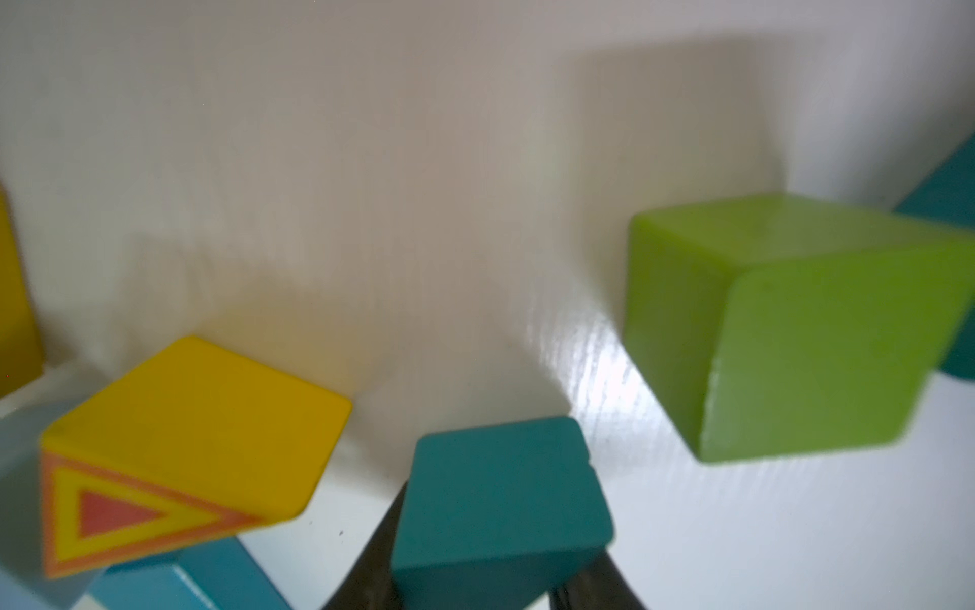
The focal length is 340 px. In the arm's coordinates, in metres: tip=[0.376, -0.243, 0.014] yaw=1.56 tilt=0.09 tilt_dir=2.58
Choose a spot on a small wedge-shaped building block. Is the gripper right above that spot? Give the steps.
Small wedge-shaped building block: pixel (501, 491)
Where the gripper would land: (487, 493)
Error right in the image ≈ 0.003 m
Error up in the image ≈ 0.023 m
Image right, in the arm's axes = (cos(yaw), sin(yaw)) = (cos(1.56), sin(1.56)) = (0.011, 1.000)
Image up, in the arm's axes = (-sin(yaw), cos(yaw)) = (-1.000, 0.011)
Move = error right * image right + error up * image up = 0.003 * (0.011, 1.000) + 0.023 * (-1.000, 0.011) = (-0.023, 0.003) m
New position = tip + move = (0.376, -0.243) + (-0.023, 0.003) = (0.353, -0.240) m
Distance to move = sqrt((-0.023)^2 + 0.003^2) = 0.023 m
Lined up (within 0.02 m)? 0.023 >= 0.02, so no
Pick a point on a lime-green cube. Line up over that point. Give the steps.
Lime-green cube: pixel (791, 328)
Where the gripper would land: (487, 493)
Error right in the image ≈ 0.037 m
Error up in the image ≈ 0.063 m
Image right, in the arm's axes = (cos(yaw), sin(yaw)) = (cos(1.56), sin(1.56)) = (0.011, 1.000)
Image up, in the arm's axes = (-sin(yaw), cos(yaw)) = (-1.000, 0.011)
Move = error right * image right + error up * image up = 0.037 * (0.011, 1.000) + 0.063 * (-1.000, 0.011) = (-0.063, 0.038) m
New position = tip + move = (0.376, -0.243) + (-0.063, 0.038) = (0.313, -0.205) m
Distance to move = sqrt((-0.063)^2 + 0.038^2) = 0.074 m
Lined up to begin with (within 0.02 m)? 0.074 >= 0.02, so no
